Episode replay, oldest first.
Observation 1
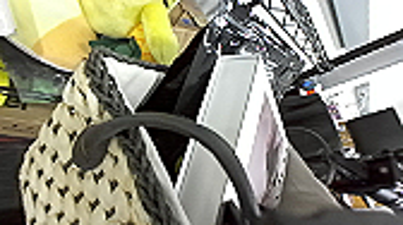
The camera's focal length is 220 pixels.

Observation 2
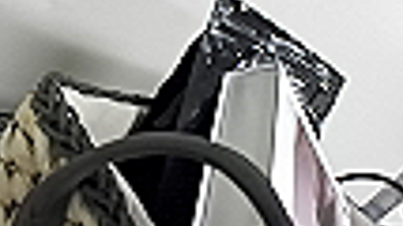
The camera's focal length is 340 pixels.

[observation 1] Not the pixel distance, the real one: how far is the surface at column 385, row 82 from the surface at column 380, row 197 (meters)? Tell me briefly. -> Approximately 2.00 m.
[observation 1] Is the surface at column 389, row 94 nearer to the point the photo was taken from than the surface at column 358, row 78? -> No
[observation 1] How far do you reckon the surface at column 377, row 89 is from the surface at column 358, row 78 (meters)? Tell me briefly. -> Roughly 0.54 m in a straight line.
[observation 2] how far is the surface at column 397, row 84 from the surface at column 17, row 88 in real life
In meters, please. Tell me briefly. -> Roughly 0.88 m in a straight line.
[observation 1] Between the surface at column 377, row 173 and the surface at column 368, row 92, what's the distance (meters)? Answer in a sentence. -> The distance is about 2.14 m.
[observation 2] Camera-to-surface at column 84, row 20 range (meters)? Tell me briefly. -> 0.44 m.
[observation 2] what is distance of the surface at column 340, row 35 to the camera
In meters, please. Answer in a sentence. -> It's 0.66 m away.
